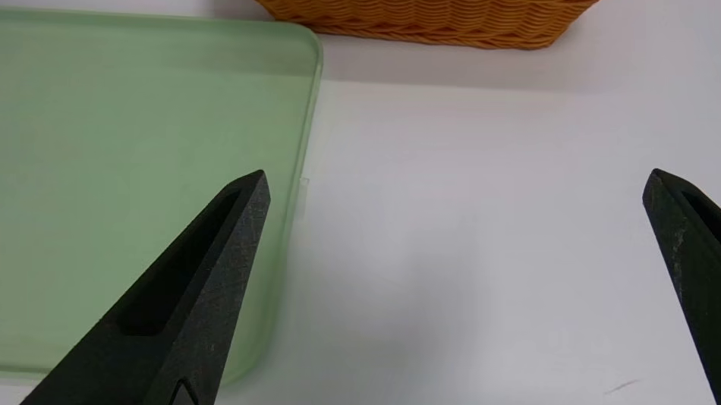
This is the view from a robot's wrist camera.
Q: What depth does the camera see pixel (x=562, y=369) at, in centimeters? Roughly is fine. Write numbers in words.
A: Twenty-six centimetres.
Q: Check if pixel (x=700, y=266) is closer to camera than the green tray @ (x=75, y=158).
A: Yes.
Q: Depth to pixel (x=300, y=390), please. (in centimeters) Roughly is fine. Write numbers in words.
A: Twenty-seven centimetres.
Q: Estimate the true distance between the green tray @ (x=75, y=158) and pixel (x=133, y=111). (in centimeters) Roughly is fine. Write numbers in words.
A: Five centimetres.
Q: Which is at less depth: pixel (x=582, y=108) or pixel (x=703, y=243)?
A: Pixel (x=703, y=243).
Q: How far away from the viewer does pixel (x=133, y=111) sit, in centimeters? Roughly is fine. Write numbers in words.
A: Thirty-seven centimetres.
Q: If you stretched a string from pixel (x=562, y=369) straight to pixel (x=703, y=243), how long would it be, in centimeters? Roughly is fine. Write numbers in words.
A: Twenty centimetres.
